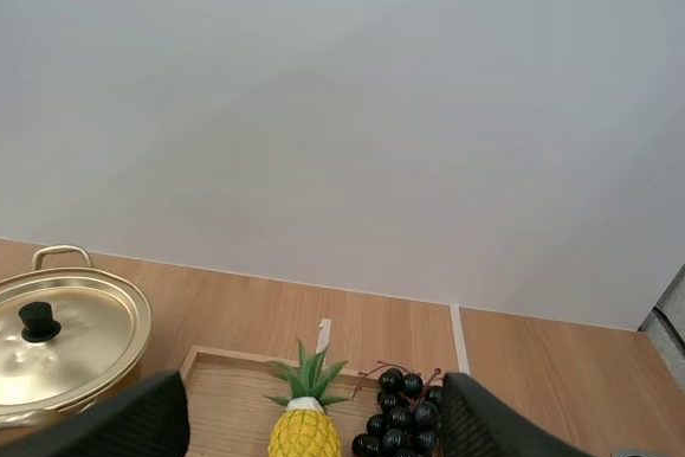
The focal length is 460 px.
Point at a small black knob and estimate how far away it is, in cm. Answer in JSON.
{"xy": [40, 328], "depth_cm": 37.3}
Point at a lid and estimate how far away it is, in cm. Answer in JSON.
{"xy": [68, 329], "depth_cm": 39.0}
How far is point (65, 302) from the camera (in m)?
0.418
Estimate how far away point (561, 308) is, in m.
0.607
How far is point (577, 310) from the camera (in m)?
0.608
